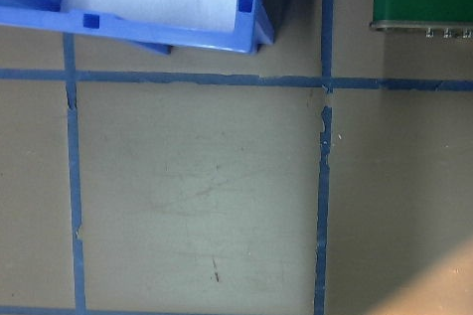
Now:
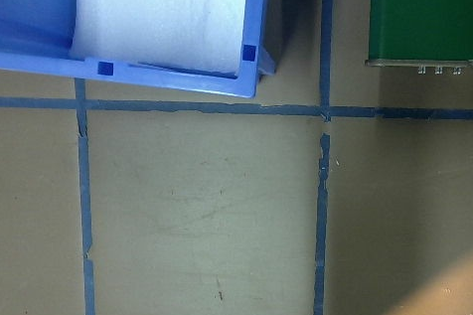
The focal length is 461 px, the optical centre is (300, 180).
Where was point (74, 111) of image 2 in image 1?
[62, 83]
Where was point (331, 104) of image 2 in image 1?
[333, 75]
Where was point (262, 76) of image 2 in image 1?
[261, 44]
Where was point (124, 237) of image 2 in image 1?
[116, 216]
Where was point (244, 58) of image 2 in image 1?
[241, 9]
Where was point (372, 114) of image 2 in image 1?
[376, 86]
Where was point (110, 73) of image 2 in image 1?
[96, 26]
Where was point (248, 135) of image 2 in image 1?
[246, 108]
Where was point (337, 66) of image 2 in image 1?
[339, 34]
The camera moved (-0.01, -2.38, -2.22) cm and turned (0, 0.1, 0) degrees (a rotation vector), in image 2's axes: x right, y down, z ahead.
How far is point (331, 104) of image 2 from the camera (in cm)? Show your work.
Same point in image 1: (333, 75)
Lens distortion: small
With the camera's turn undone = (333, 75) rotated by (0, -0.1, 0) degrees = (332, 75)
Disparity in y = 75 - 104 = -29 px
Pixels from centre = 75 - 180 = -105 px
Depth = (focal length * move down - pixels from centre * move ahead) / disparity = (461 * (-2.38) - (-105) * (-2.22)) / (-29) = (-1097.18 - 233.1) / (-29) = -1330.28 / (-29) = 45.9 cm
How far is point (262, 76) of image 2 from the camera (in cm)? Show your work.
Same point in image 1: (261, 44)
Lens distortion: small
With the camera's turn undone = (261, 44) rotated by (0, -0.1, 0) degrees = (260, 44)
Disparity in y = 44 - 76 = -32 px
Pixels from centre = 44 - 180 = -136 px
Depth = (focal length * move down - pixels from centre * move ahead) / disparity = (461 * (-2.38) - (-136) * (-2.22)) / (-32) = (-1097.18 - 301.92) / (-32) = -1399.1 / (-32) = 43.7 cm
